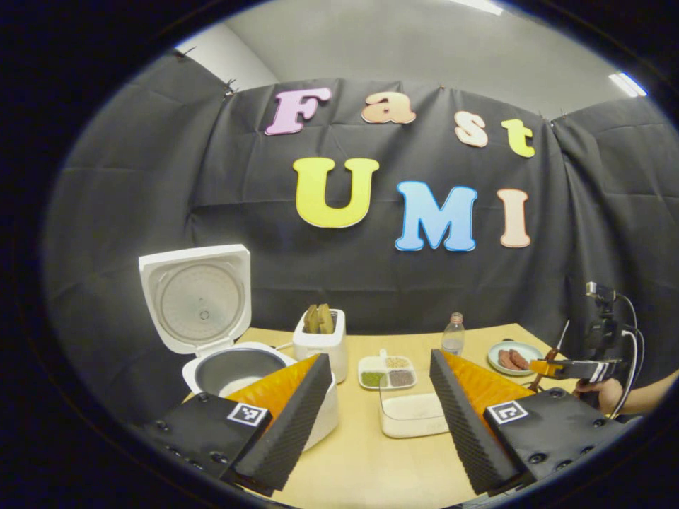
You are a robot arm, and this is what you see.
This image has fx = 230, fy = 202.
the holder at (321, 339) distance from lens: 23 inches.
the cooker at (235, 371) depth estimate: 19 inches.
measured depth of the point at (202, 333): 17 inches.
